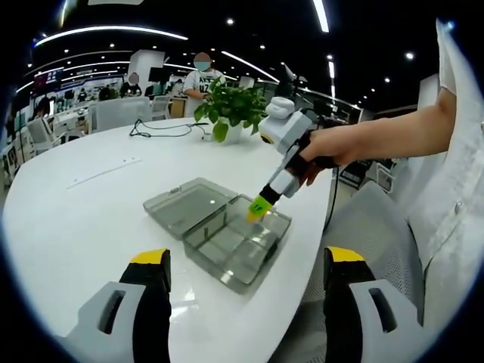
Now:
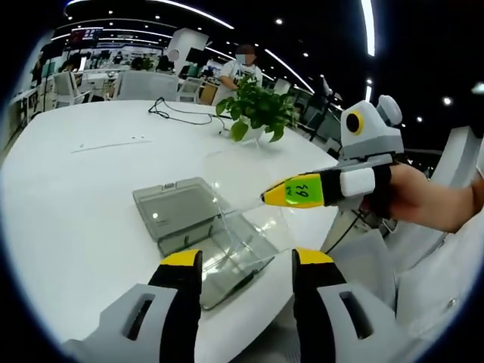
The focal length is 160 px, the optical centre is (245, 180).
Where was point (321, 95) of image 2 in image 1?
[287, 82]
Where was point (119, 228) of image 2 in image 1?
[137, 241]
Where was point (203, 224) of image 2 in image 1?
[217, 214]
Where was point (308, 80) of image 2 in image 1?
[271, 71]
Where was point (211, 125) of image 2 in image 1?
[192, 134]
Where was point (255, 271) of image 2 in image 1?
[278, 240]
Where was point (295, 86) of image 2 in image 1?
[259, 80]
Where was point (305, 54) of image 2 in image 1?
[262, 47]
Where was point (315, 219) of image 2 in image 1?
[313, 191]
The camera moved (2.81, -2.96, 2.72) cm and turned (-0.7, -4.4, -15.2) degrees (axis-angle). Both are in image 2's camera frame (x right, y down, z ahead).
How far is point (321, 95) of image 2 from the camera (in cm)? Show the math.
Same point in image 1: (287, 82)
Lens distortion: too large to triangulate
Estimated depth ≈ 167.9 cm
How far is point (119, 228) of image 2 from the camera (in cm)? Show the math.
Same point in image 1: (137, 241)
Lens distortion: too large to triangulate
Estimated depth ≈ 19.9 cm
